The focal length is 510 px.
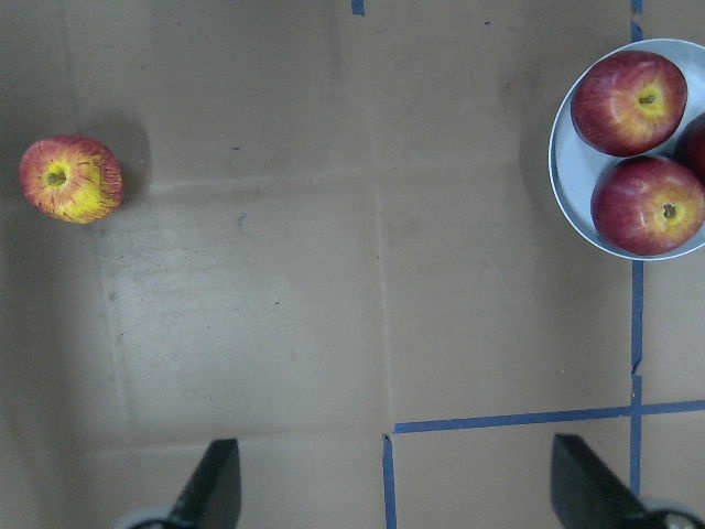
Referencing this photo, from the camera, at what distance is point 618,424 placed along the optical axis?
478mm

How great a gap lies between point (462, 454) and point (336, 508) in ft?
0.426

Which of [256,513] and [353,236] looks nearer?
[353,236]

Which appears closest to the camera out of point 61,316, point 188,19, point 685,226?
point 685,226

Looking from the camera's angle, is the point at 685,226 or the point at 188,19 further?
the point at 188,19

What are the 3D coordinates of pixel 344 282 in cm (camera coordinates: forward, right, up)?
(45.8, -0.9, -1.5)

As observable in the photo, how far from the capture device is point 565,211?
1.416 feet

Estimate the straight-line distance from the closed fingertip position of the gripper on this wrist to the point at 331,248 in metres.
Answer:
0.304

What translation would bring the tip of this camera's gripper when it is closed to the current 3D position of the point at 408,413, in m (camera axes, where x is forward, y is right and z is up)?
(0.314, 0.038, -0.079)

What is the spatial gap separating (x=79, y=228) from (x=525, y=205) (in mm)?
393

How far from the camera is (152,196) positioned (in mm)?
447

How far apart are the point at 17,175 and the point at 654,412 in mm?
615

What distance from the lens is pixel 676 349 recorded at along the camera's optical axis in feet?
1.536

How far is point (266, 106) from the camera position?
43.7 cm

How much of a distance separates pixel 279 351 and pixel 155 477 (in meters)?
0.169

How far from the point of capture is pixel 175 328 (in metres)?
0.462

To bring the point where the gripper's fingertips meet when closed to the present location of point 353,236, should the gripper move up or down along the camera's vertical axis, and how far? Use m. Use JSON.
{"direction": "up", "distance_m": 0.084}

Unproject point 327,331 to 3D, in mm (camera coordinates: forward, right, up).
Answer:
(464, -24, -59)

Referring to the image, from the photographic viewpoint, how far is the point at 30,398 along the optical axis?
46.6 centimetres

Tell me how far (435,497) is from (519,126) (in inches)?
13.78

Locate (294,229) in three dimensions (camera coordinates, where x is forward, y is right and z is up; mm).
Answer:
(451, -52, 32)

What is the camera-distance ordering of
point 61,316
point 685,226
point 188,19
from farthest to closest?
point 61,316
point 188,19
point 685,226

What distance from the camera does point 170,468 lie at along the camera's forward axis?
1.567 feet

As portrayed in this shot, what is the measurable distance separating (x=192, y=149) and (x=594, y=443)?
45.5 cm

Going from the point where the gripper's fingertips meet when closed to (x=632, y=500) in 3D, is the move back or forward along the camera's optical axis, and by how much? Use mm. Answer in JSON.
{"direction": "back", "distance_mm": 48}

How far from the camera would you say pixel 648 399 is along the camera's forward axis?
475 millimetres

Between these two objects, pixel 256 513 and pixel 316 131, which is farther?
pixel 256 513
